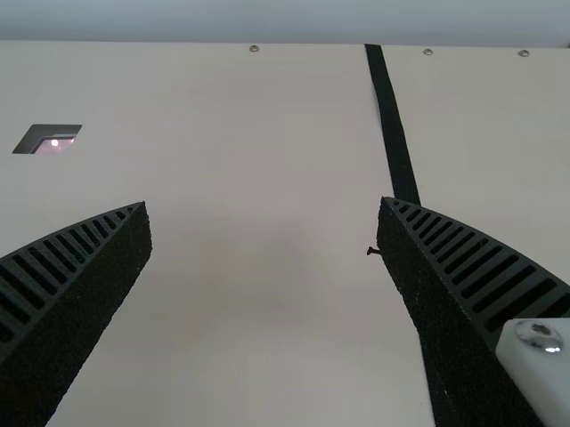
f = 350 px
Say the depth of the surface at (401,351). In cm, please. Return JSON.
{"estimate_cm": 26.0}
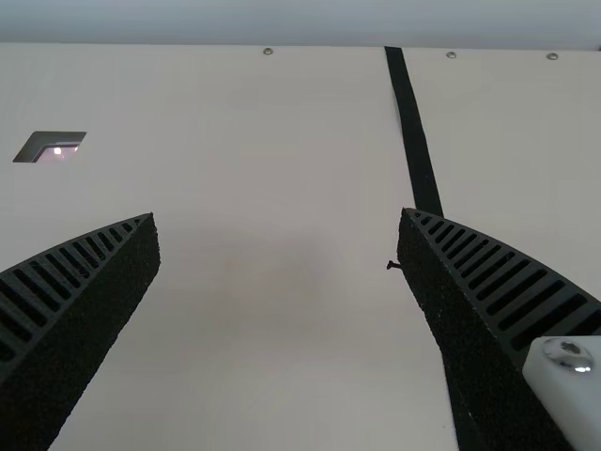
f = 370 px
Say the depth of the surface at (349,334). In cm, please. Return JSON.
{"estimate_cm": 27.6}
